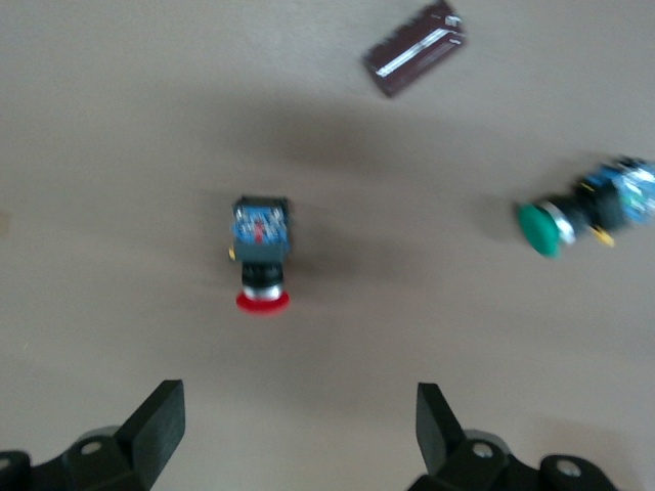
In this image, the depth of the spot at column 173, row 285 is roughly 30.7 cm.
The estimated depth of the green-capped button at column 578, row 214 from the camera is 25.1 cm.
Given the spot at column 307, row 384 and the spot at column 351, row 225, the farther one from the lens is the spot at column 307, row 384.
